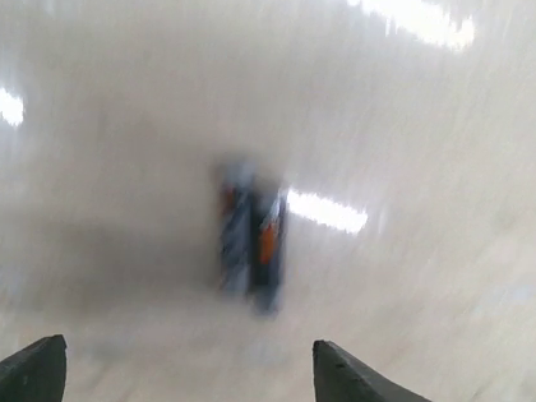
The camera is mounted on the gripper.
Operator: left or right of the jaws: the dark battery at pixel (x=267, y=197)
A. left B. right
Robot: B
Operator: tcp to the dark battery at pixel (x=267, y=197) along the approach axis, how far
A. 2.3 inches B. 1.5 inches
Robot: B
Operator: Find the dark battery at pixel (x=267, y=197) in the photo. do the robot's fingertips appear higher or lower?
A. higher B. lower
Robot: B
